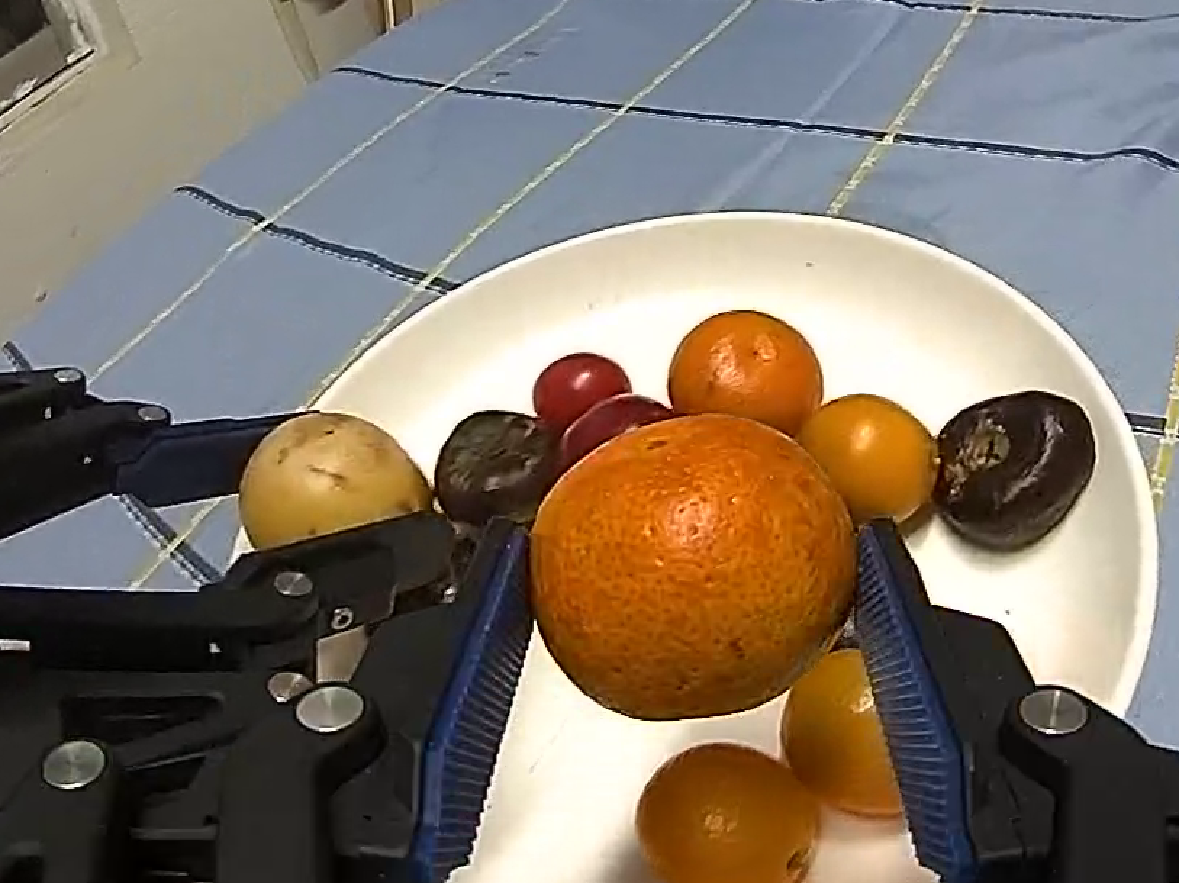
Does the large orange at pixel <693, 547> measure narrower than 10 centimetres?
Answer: yep
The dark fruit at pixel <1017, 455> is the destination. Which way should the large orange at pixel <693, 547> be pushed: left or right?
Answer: right
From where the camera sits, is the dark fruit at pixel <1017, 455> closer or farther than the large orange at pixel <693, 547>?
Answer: farther
